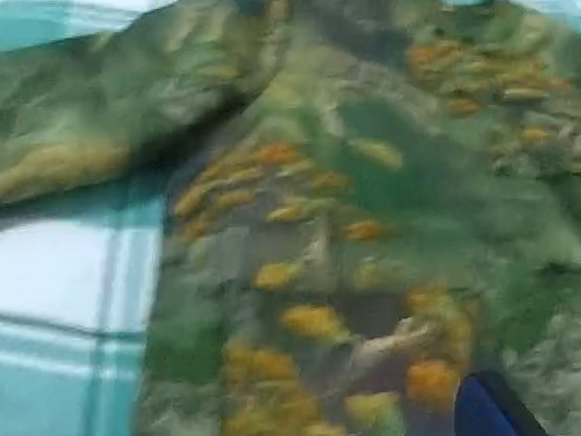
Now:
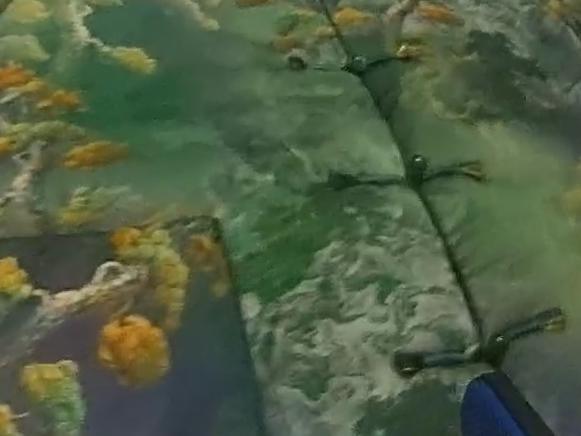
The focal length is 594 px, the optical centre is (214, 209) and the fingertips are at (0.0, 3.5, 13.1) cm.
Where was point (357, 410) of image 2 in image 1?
out of view
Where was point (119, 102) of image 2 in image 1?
[379, 189]
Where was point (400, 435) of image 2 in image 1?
out of view
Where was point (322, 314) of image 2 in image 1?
[558, 366]
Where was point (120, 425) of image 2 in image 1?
out of view
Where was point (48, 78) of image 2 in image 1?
[315, 160]
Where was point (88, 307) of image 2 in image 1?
[397, 352]
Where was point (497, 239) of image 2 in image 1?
out of view
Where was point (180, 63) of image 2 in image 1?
[419, 161]
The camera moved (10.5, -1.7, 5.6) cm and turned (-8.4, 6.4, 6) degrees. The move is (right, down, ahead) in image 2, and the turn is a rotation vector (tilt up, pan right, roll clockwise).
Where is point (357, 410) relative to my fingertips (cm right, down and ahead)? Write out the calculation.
In image 1: out of view, so can't triangulate
Depth ≈ 19.4 cm
Right of the camera ≈ 5.0 cm
Down from the camera ≈ 7.0 cm
Offset = (right, down, depth) − fingertips = (5.0, 7.0, 19.4) − (0.0, 3.5, 13.1) = (5.0, 3.5, 6.3) cm
Between the fingers? no
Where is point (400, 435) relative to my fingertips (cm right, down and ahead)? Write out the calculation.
In image 1: out of view, so can't triangulate
Depth ≈ 18.8 cm
Right of the camera ≈ 6.4 cm
Down from the camera ≈ 7.8 cm
Offset = (right, down, depth) − fingertips = (6.4, 7.8, 18.8) − (0.0, 3.5, 13.1) = (6.4, 4.3, 5.7) cm
Between the fingers? no
